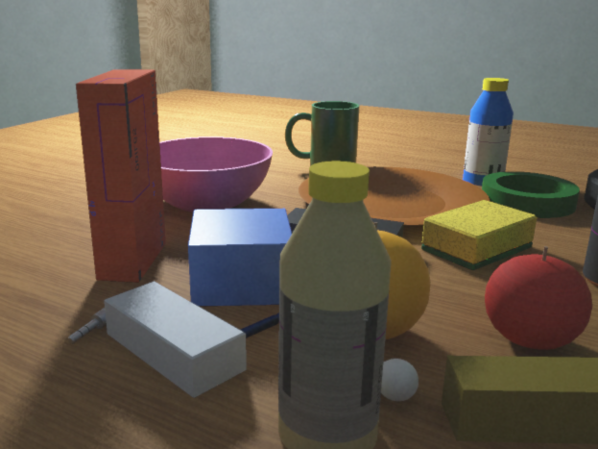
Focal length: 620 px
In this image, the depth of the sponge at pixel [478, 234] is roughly 23 inches.
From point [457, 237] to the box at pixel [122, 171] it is 12 inches.
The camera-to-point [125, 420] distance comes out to 15 inches.
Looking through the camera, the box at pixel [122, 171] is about 20 inches away.
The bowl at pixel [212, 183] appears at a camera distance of 26 inches.
